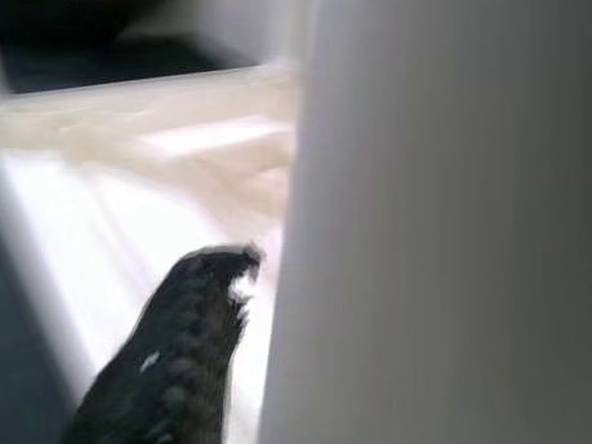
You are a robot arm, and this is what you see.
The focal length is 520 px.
what's the gap in depth from pixel 485,23 to pixel 214,275 How much farther pixel 214,275 is than pixel 485,23 from the camera: 0.031 m.
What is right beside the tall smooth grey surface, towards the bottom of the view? A dark, rough-edged gripper finger is just to the left of the grey surface.
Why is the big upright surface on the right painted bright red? It isn't red; the big upright surface on the right is plain grey.
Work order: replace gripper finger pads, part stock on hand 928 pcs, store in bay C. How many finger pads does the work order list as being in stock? 928 pcs
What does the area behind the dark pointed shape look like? It is a blurry, brightly lit white and cream surface with dark areas beyond it.
